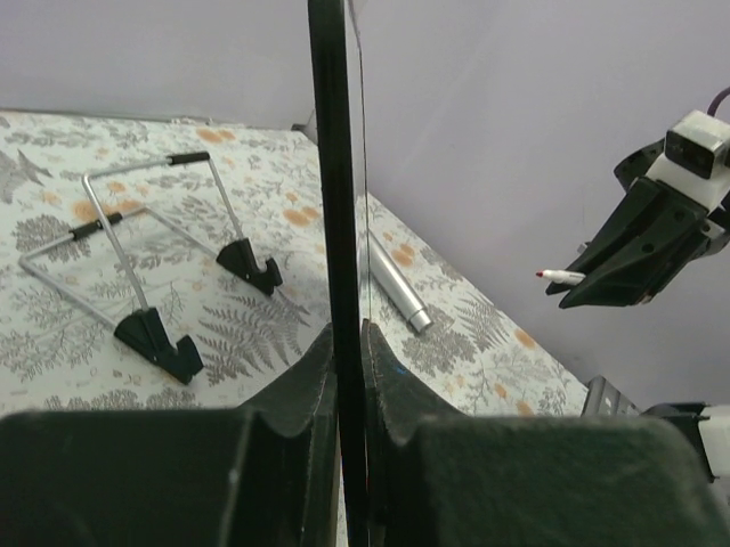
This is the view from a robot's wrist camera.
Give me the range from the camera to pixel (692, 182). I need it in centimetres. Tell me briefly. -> Along the camera's viewing axis, pixel (692, 182) is 35.8 cm out.
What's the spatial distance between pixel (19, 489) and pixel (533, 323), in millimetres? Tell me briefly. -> Measured point to point, pixel (19, 489) and pixel (533, 323) are 825 mm apart.
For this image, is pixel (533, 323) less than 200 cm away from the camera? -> yes
